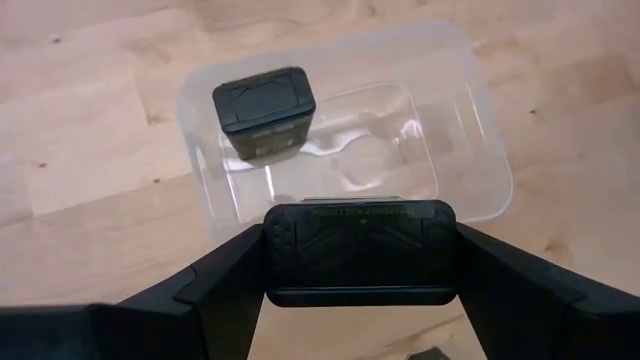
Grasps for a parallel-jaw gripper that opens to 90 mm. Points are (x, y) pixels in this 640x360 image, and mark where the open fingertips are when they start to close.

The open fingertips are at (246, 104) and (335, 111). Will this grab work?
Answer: No

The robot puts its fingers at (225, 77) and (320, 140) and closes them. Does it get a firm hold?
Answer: Yes

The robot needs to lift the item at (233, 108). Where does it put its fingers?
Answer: [[248, 70], [281, 162]]

